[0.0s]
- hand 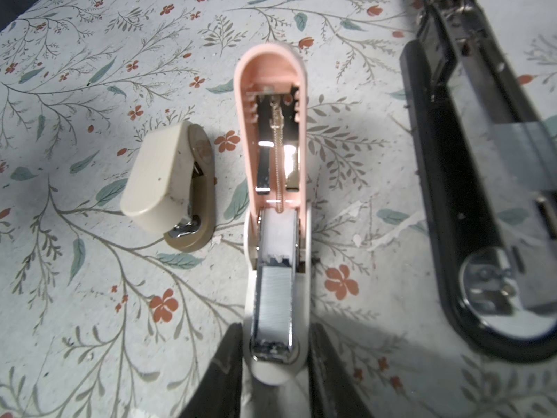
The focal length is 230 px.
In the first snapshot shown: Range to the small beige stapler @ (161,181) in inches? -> Approx. 4 inches.
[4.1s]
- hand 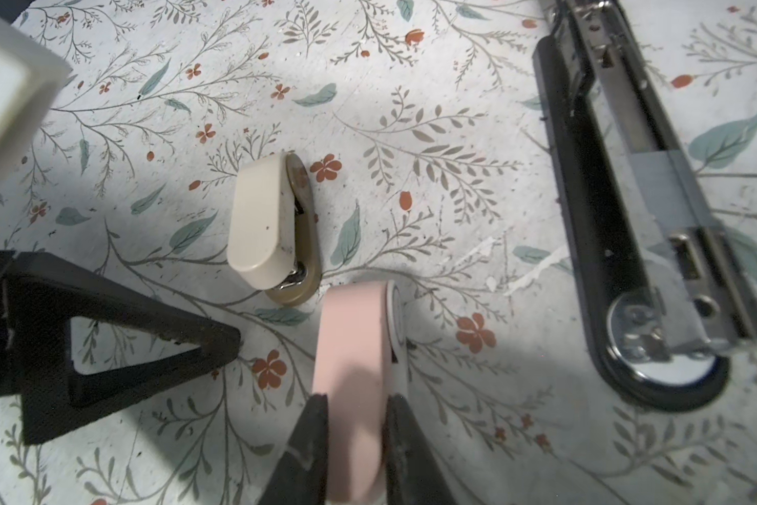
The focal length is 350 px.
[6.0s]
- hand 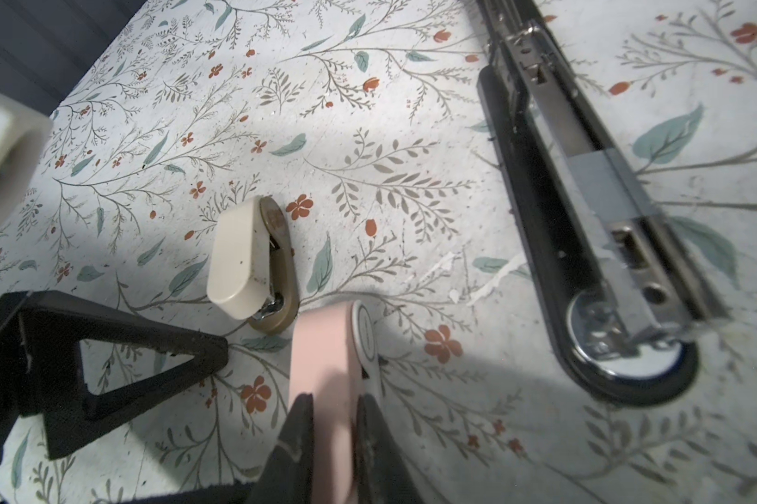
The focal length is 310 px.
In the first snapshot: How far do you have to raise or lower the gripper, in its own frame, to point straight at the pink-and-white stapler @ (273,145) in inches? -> 3 inches up.
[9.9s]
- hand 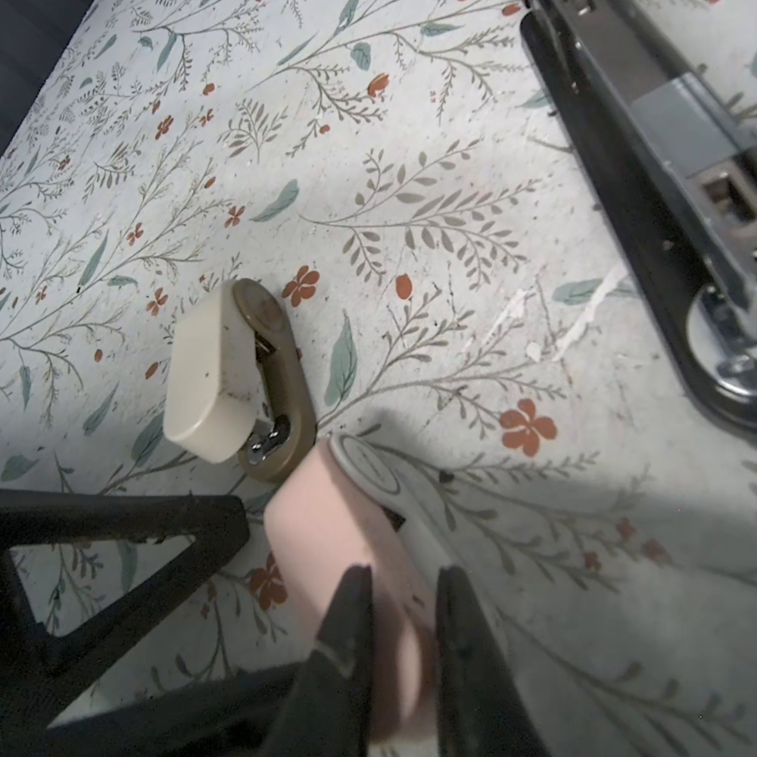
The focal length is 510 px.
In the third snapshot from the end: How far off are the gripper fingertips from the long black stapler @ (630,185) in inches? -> Approx. 4 inches.
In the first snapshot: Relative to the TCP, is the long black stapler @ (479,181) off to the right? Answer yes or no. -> Yes.
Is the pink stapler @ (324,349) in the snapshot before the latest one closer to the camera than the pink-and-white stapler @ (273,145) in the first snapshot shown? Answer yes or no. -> No.
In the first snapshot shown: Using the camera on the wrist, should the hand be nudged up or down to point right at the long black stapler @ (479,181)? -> Up.
